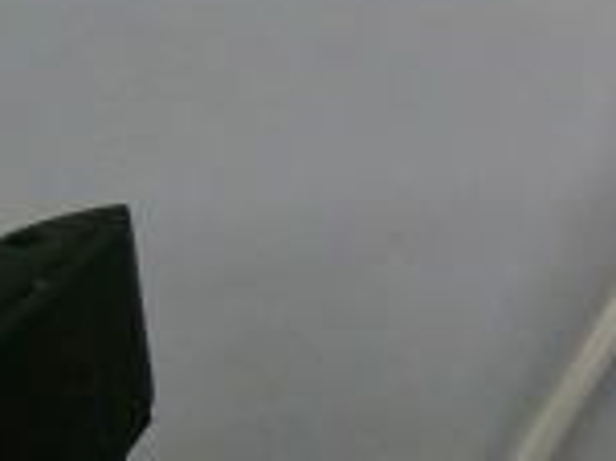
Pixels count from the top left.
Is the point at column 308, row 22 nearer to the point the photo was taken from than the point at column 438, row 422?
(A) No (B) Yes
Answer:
(A) No
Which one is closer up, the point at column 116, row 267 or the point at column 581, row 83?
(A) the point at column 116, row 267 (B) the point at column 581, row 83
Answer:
(A) the point at column 116, row 267
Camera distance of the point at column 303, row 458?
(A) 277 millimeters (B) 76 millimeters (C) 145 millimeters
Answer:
(C) 145 millimeters
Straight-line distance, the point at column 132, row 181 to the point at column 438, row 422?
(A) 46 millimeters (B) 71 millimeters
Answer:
(B) 71 millimeters
